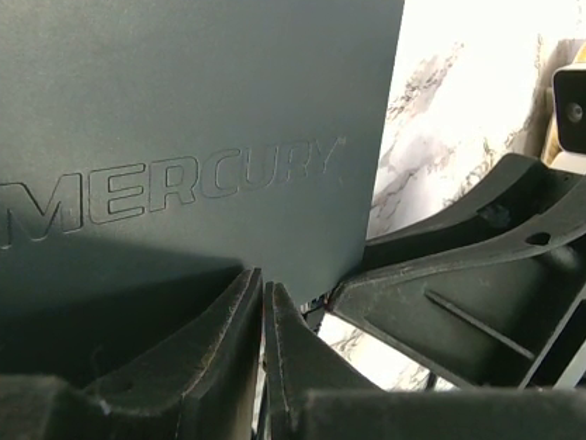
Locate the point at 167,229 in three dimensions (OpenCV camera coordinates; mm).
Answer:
(-28, 2, 124)

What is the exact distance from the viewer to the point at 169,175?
120 millimetres

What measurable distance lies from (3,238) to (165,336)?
5.2 cm

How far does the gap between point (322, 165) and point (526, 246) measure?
0.09 m

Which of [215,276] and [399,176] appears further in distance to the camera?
[399,176]

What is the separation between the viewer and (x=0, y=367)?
10.0cm

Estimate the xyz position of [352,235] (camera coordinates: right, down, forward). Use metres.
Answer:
(0.021, 0.005, 0.195)

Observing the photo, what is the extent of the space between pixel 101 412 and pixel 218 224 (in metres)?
0.10

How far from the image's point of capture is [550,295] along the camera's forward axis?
211 millimetres

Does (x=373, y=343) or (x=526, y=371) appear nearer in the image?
(x=526, y=371)

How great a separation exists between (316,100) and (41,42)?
3.25 inches

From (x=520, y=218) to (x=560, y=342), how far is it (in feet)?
0.20

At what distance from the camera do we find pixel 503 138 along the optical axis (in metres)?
0.40

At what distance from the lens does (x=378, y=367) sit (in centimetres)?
32.5

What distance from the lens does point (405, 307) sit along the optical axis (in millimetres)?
202

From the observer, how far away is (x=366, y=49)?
168 millimetres

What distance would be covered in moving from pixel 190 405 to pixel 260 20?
9.2cm

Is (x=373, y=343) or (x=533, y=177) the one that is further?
(x=373, y=343)

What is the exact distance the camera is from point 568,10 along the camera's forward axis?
449mm

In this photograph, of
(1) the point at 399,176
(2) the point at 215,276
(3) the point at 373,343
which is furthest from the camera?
(3) the point at 373,343

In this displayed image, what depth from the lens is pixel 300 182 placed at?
0.526 ft

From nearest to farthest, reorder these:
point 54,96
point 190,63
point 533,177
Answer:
point 54,96
point 190,63
point 533,177

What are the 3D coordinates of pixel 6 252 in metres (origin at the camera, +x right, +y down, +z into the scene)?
(-0.050, 0.006, 0.094)
